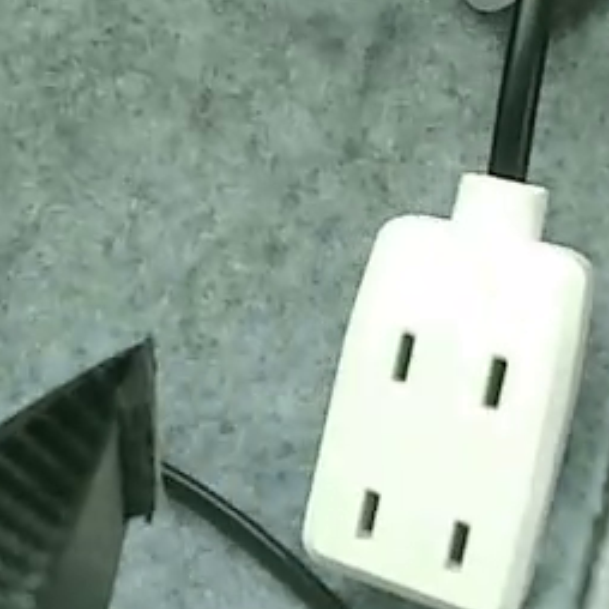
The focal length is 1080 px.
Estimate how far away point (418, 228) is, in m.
0.148
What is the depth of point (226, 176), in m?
0.181
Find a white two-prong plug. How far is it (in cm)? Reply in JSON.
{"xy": [468, 322], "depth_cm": 14.2}
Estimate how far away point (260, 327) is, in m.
0.173
